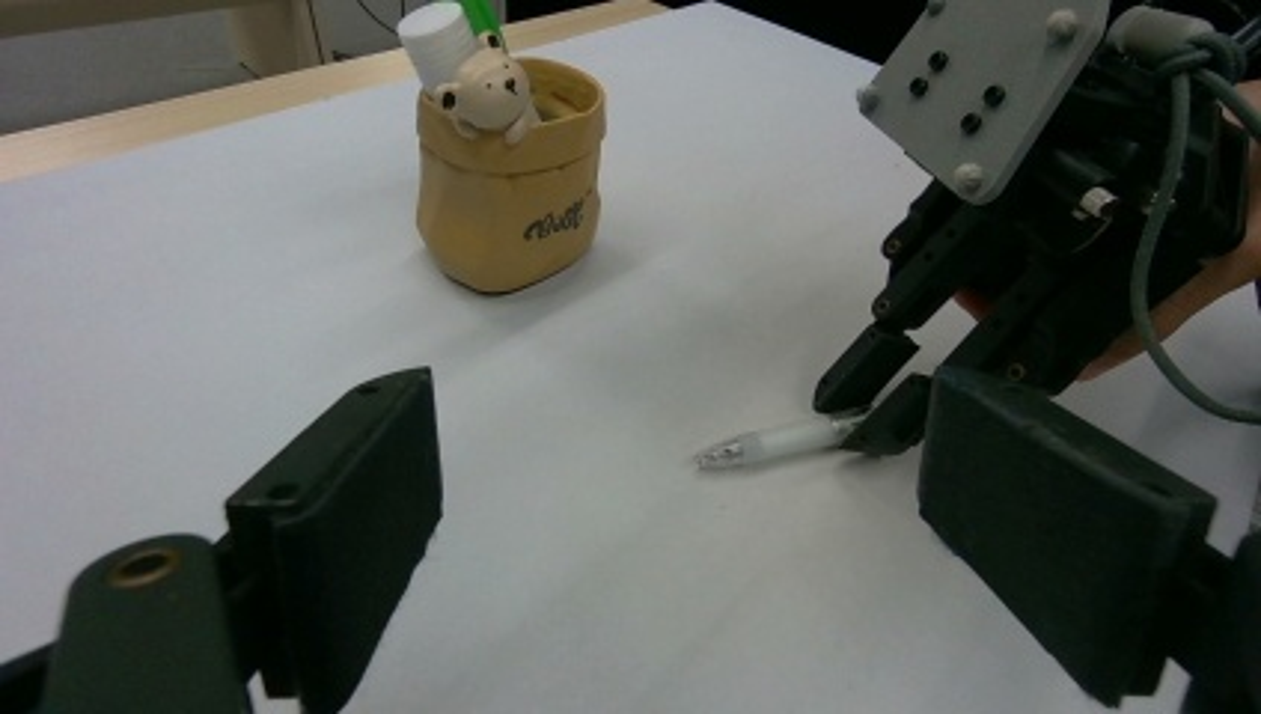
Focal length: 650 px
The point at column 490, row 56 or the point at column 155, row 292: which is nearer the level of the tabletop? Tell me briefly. The point at column 155, row 292 is lower.
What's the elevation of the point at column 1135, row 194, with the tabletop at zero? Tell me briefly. It's 12 cm up.
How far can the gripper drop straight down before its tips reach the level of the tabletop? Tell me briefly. The tips are 11 cm up.
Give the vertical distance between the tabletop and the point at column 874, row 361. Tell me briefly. It's 3 cm up.
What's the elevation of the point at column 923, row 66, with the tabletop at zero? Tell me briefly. It's 13 cm up.
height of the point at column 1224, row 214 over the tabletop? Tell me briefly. Its height is 12 cm.
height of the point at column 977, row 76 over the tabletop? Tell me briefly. Its height is 14 cm.
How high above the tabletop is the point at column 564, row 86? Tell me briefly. It's 7 cm up.
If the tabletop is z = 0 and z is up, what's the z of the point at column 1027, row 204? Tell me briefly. It's 11 cm up.
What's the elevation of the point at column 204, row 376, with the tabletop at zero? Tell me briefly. Its height is 0 cm.
